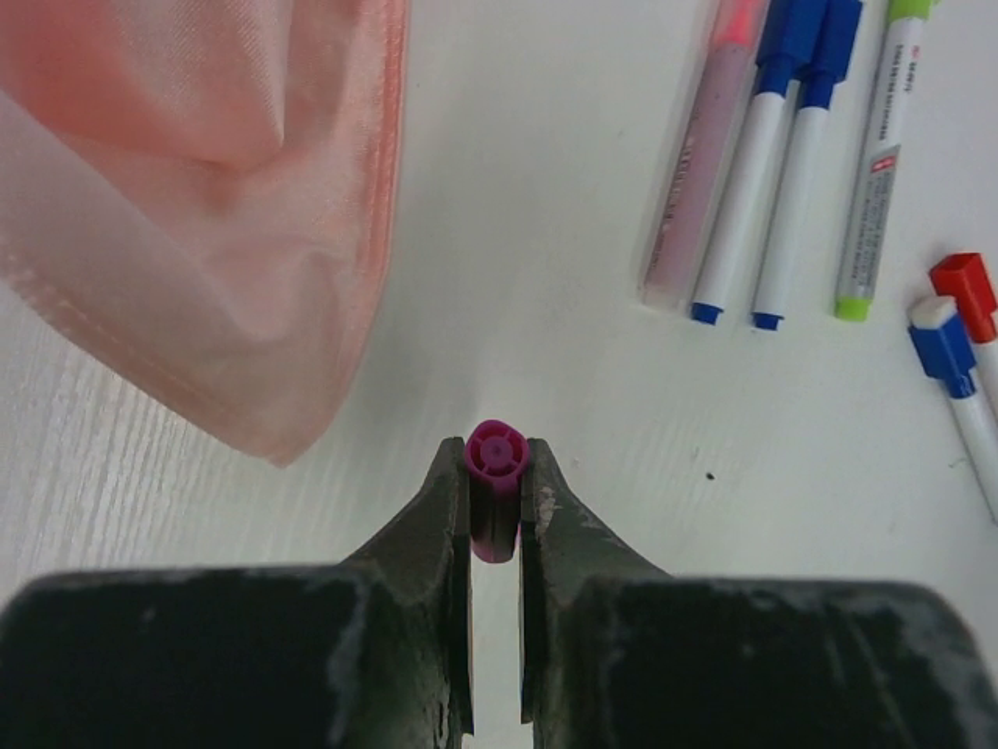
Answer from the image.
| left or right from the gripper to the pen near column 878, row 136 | right |
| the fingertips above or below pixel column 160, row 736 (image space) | above |
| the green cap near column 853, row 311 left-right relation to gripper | right |
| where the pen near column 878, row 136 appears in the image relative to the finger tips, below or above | above |
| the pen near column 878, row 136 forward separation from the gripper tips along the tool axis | 10.8 centimeters |
